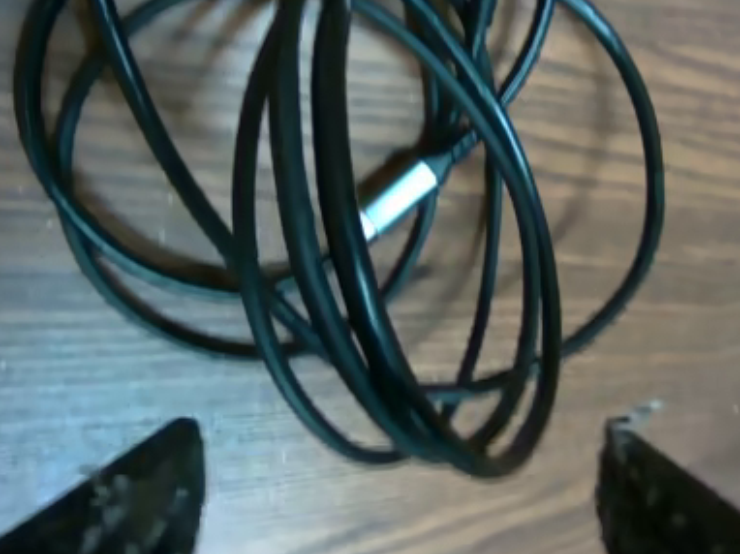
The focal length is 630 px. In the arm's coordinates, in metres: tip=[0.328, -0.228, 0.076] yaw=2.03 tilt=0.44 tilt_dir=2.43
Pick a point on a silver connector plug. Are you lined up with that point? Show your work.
Silver connector plug: at (405, 192)
Going straight down, the gripper lands at: (281, 278)
Offset right in the image ≈ 0.033 m
Offset up in the image ≈ 0.023 m
Image right, in the arm's axes = (cos(yaw), sin(yaw)) = (cos(2.03), sin(2.03)) = (-0.443, 0.896)
Image up, in the arm's axes = (-sin(yaw), cos(yaw)) = (-0.896, -0.443)
Move = offset right × image right + offset up × image up = 0.033 × (-0.443, 0.896) + 0.023 × (-0.896, -0.443) = (-0.035, 0.019) m
Goal = tip + move = (0.328, -0.228) + (-0.035, 0.019) = (0.293, -0.209) m
Distance to move = √((-0.035)² + 0.019²) = 0.040 m
Lined up (within 0.02 m)? 0.040 ≥ 0.02, so no
